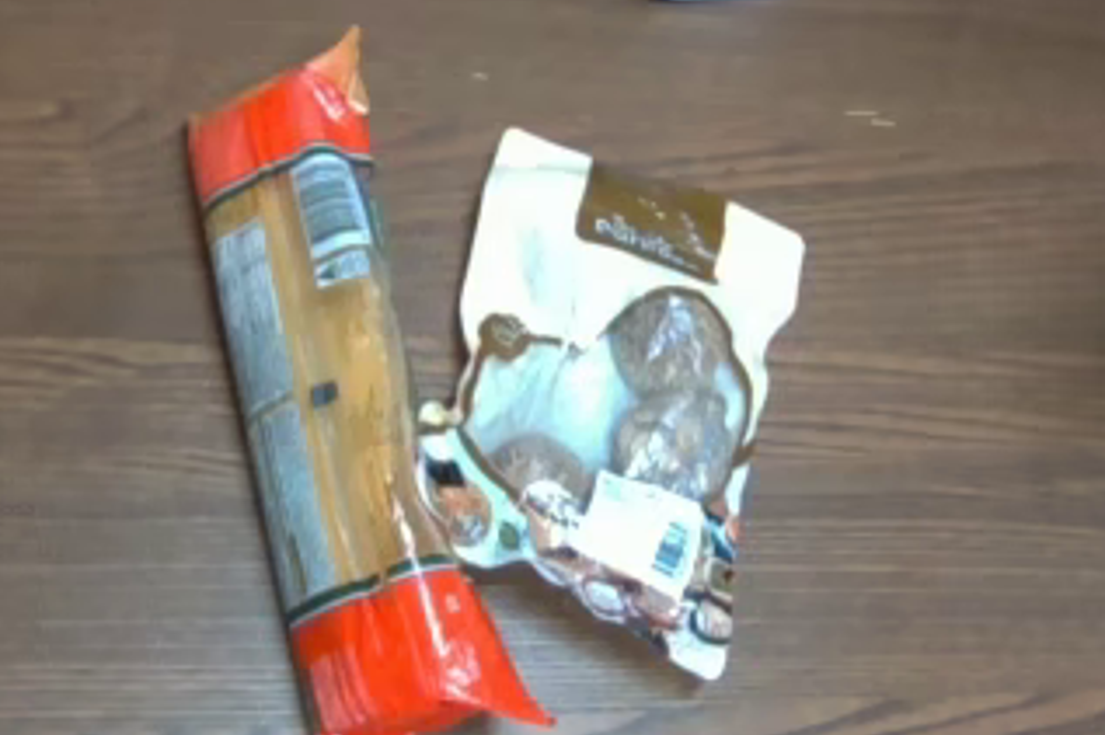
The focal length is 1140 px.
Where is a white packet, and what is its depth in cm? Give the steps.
Position in the image: (632, 276)
Edges: (468, 364), (750, 442)
Size in the image = √((750 - 468)² + (442 - 364)²) = 293 px
True size ≈ 12.6 cm
Distance from the camera = focal length × true size / size in the image = 1140 × 12.6 / 293 = 49.0 cm
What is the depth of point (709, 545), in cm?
46.0
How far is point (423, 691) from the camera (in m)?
0.387
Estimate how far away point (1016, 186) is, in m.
0.601
